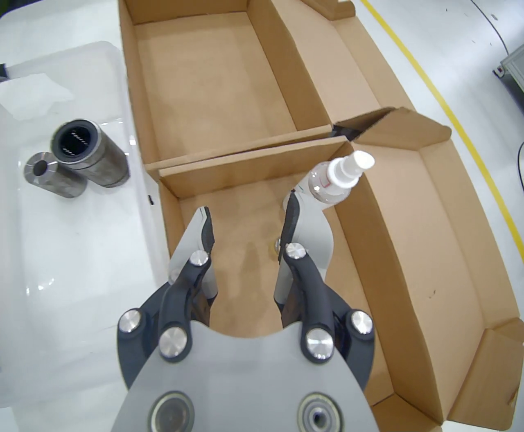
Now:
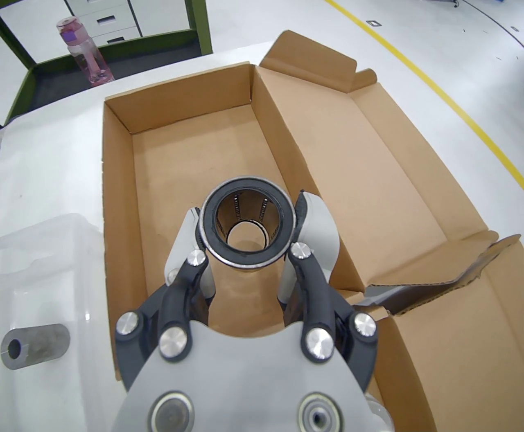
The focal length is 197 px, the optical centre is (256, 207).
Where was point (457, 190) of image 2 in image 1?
[407, 105]
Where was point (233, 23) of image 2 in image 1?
out of view
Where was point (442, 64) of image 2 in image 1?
[421, 38]
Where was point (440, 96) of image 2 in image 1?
[414, 68]
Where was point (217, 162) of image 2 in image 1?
[216, 54]
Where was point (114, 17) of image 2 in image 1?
out of view
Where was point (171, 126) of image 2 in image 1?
[173, 21]
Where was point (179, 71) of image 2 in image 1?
out of view
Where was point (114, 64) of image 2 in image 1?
out of view
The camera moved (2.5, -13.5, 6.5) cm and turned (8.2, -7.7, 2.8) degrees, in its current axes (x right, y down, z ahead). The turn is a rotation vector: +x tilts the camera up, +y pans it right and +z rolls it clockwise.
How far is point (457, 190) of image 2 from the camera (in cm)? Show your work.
Match in image 1: (407, 105)
Lens distortion: too large to triangulate
Estimated depth: about 27.0 cm
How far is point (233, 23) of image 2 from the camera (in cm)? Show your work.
Match in image 1: out of view, so can't triangulate
Estimated depth: about 161.3 cm
